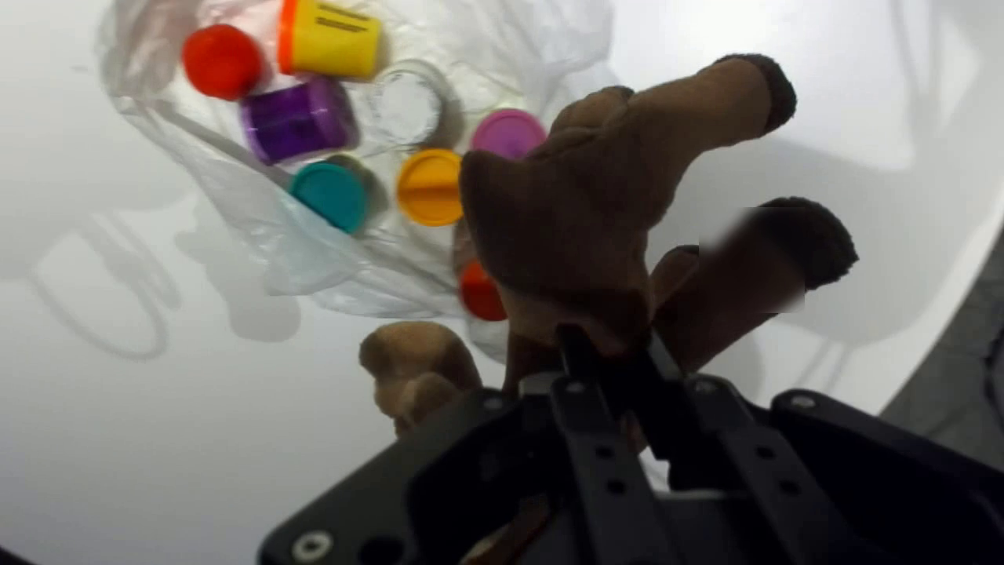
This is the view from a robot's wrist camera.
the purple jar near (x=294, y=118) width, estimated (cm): 4.1
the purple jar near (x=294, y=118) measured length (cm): 6.7
